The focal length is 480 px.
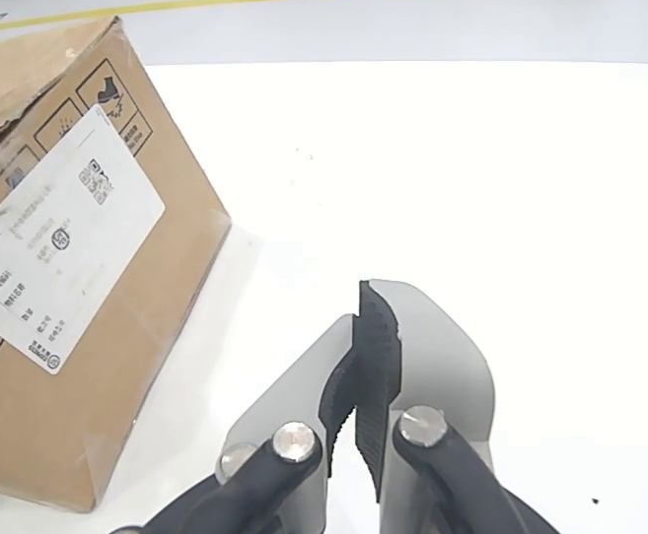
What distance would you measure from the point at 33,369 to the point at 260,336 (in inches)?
5.04

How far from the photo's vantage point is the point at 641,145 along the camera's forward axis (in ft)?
1.100

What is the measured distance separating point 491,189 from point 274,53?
6.223ft

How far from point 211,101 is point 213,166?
12.3 centimetres

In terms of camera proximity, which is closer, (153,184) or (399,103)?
(153,184)

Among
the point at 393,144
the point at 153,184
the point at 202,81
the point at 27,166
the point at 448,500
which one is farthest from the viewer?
the point at 202,81

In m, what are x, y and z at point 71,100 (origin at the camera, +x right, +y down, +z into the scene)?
(-0.132, -0.087, 0.263)

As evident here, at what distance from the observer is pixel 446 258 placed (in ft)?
1.042

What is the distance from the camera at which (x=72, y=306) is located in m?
0.262

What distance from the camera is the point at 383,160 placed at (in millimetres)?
405

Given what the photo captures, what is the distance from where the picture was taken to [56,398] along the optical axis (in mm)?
251

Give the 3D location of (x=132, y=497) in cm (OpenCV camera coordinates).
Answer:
(-11.2, 13.2, 26.7)

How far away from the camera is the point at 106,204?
284 mm

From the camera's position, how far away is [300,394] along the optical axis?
9.7cm

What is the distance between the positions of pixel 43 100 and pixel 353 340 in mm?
221

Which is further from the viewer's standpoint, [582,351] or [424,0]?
[424,0]

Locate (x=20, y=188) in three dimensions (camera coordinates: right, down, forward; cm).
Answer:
(-14.4, -3.7, 23.6)

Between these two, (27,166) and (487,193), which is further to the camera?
(487,193)

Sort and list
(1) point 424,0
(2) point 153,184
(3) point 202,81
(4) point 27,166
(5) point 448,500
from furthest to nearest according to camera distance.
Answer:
1. (1) point 424,0
2. (3) point 202,81
3. (2) point 153,184
4. (4) point 27,166
5. (5) point 448,500

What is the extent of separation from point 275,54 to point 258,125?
1.689 meters

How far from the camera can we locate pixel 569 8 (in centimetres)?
173.4

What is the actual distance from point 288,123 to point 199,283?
201 mm

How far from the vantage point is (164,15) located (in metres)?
2.632
